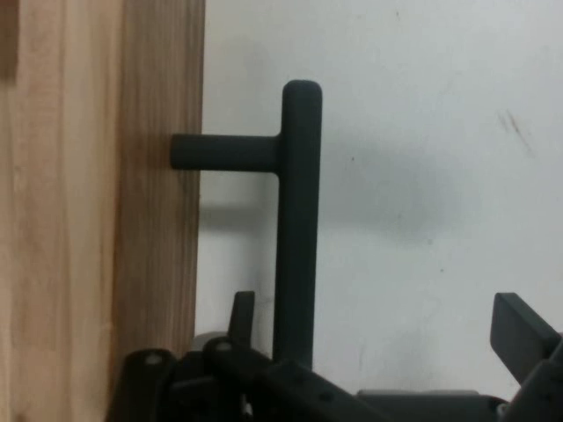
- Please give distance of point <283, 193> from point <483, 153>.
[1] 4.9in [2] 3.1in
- [1]
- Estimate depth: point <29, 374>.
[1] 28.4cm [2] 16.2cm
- [2]
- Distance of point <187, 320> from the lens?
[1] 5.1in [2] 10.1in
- [2]
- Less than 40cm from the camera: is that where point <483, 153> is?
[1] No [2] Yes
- [2]
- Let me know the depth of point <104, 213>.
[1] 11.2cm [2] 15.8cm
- [2]
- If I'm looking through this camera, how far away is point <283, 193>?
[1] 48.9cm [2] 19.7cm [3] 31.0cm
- [2]
